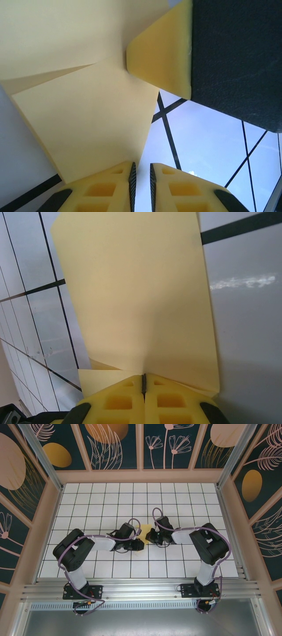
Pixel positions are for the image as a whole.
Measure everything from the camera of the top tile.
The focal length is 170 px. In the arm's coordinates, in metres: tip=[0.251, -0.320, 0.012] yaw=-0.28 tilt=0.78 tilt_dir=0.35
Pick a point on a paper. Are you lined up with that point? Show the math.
Paper: at (88, 115)
Spot straight below the gripper: (136, 167)
Gap right in the picture ≈ -0.028 m
Gap up in the picture ≈ 0.032 m
Picture right, in the arm's axes = (cos(yaw), sin(yaw)) = (cos(-0.28), sin(-0.28)) = (0.961, -0.276)
Picture up, in the arm's axes = (-sin(yaw), cos(yaw)) = (0.276, 0.961)
Move = gap right · picture right + gap up · picture up = -0.028 · (0.961, -0.276) + 0.032 · (0.276, 0.961) = (-0.018, 0.038) m
New position = tip + move = (0.251, -0.320) + (-0.018, 0.038) = (0.233, -0.282) m
Distance to move = √((-0.018)² + 0.038²) = 0.042 m
Lined up (within 0.02 m)? 0.042 ≥ 0.02, so no
